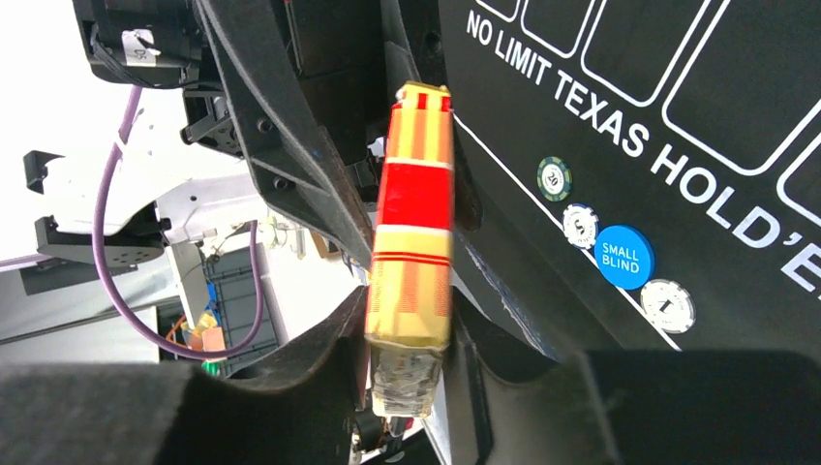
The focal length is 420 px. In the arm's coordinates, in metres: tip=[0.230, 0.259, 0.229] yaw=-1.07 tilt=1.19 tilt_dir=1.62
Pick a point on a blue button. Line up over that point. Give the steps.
Blue button: pixel (625, 259)
Spot straight below the gripper: (758, 198)
Gap right in the image ≈ -0.067 m
Gap up in the image ≈ -0.073 m
Image right, in the arm's axes = (cos(yaw), sin(yaw)) = (cos(-1.07), sin(-1.07)) = (0.480, -0.877)
Image up, in the arm's axes = (-sin(yaw), cos(yaw)) = (0.877, 0.480)
Move = gap right × image right + gap up × image up = -0.067 × (0.480, -0.877) + (-0.073) × (0.877, 0.480) = (-0.096, 0.024) m
Target = tip + move = (0.230, 0.259) + (-0.096, 0.024) = (0.134, 0.283) m
Length of the move = √((-0.096)² + 0.024²) = 0.099 m
Lined up to begin with (within 0.02 m)? 0.099 ≥ 0.02, so no
